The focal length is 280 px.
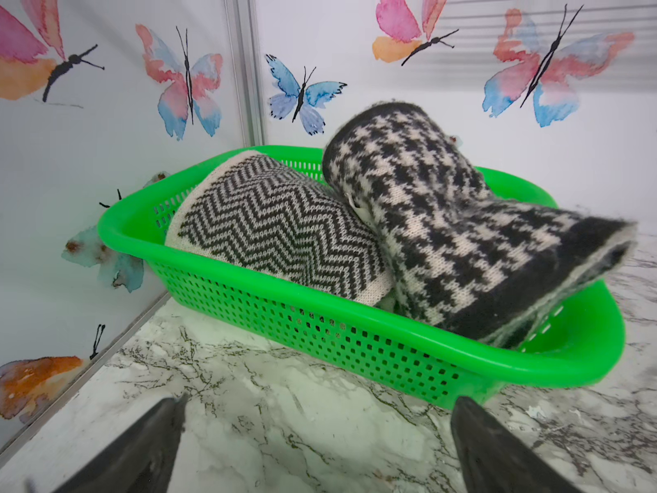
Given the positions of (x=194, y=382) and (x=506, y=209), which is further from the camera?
(x=194, y=382)

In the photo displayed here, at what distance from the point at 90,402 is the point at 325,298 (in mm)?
202

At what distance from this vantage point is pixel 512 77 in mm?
383

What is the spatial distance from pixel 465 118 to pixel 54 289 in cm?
53.9

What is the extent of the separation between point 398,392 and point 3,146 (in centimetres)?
36.7

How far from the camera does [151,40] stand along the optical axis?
0.327 metres

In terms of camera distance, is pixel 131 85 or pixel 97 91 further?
pixel 131 85

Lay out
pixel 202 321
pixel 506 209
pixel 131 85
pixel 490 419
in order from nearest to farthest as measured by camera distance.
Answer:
pixel 490 419, pixel 506 209, pixel 202 321, pixel 131 85

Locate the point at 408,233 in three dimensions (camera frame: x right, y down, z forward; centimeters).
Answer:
(5.1, -0.8, 18.4)

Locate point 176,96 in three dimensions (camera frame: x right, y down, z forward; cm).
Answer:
(-21.5, -19.7, 37.7)

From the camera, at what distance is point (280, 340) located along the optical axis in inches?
8.99

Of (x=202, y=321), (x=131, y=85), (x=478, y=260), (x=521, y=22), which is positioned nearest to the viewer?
(x=478, y=260)

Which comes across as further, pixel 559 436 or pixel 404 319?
pixel 559 436

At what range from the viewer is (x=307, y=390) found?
0.213 m

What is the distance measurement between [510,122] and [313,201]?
335 mm

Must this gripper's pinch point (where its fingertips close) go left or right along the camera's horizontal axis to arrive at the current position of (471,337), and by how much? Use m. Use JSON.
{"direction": "right", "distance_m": 0.084}

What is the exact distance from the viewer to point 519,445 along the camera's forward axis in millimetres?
68

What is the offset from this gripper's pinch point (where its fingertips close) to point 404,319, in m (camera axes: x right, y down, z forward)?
(0.045, -0.017, 0.051)

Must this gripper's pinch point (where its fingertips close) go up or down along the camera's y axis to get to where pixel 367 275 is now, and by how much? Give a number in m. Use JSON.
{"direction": "up", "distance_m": 0.030}

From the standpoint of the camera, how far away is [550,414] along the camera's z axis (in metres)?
0.209

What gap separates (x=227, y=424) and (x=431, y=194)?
0.687ft

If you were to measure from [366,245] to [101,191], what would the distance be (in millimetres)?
296

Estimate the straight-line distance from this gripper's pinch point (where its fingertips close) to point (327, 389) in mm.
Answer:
131

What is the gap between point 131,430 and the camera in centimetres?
6.8

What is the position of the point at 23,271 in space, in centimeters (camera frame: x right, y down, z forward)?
(-27.6, 2.1, 22.9)

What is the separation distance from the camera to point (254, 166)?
29.9 centimetres

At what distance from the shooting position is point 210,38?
425 millimetres
